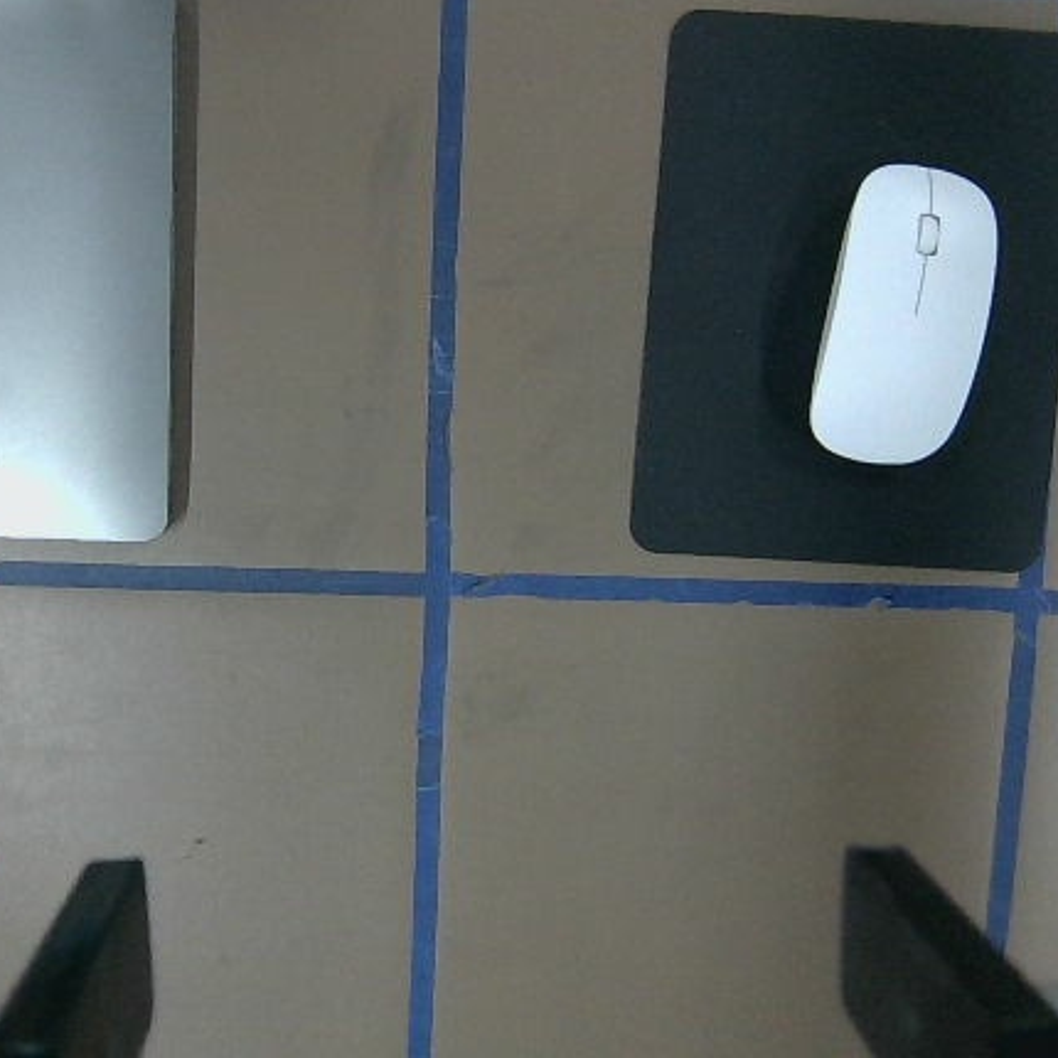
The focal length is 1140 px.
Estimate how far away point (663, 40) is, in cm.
43.4
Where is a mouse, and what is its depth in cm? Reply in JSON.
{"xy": [921, 244], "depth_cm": 42.1}
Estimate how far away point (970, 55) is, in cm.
43.6
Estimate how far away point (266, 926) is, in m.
0.471
